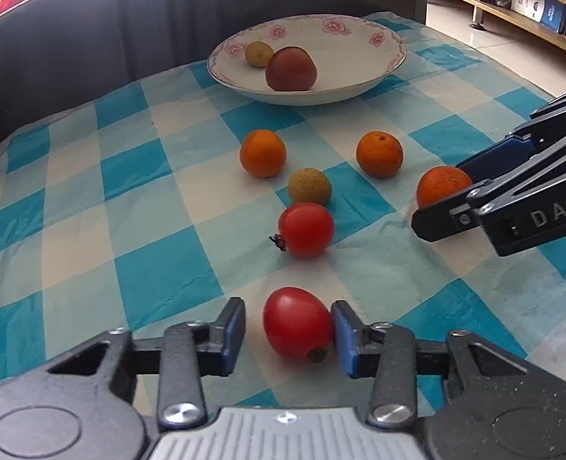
**Point (310, 321) is how far from the camera? Roughly is fine. Don't use digits.**
One hundred thirty-three millimetres

**Is point (52, 155) less than 100 millimetres from the camera? Write 1 for yes and 0 for no.**
0

**Identify the one closer to the camera: point (40, 50) or point (437, 202).**
Point (437, 202)

**how far past point (147, 247) is point (124, 34), depth-wise
Roughly is fine. Don't use digits.**
One hundred millimetres

**Tell me how far into the scene point (29, 73) sits, measured from the camera. Roughly is fine. Don't use digits.**
Two hundred eighty-one millimetres

**Could you tell me how far apart point (147, 247) and point (40, 50) really are? Roughly is fine. Don't use digits.**
Two hundred sixty-four millimetres

